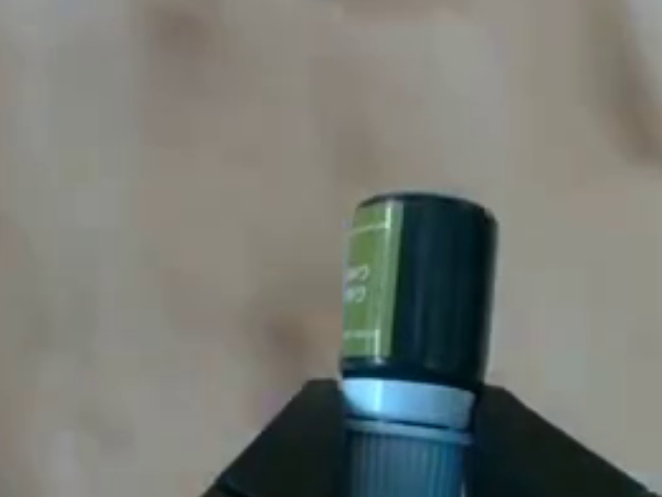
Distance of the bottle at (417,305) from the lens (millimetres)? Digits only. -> 95
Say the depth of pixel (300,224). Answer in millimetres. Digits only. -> 227
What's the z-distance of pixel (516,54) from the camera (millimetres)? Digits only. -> 247
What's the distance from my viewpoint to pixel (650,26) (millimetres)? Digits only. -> 251
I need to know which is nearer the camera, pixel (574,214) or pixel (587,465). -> pixel (587,465)
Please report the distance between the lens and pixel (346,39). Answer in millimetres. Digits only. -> 249
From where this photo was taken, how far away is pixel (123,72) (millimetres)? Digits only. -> 245
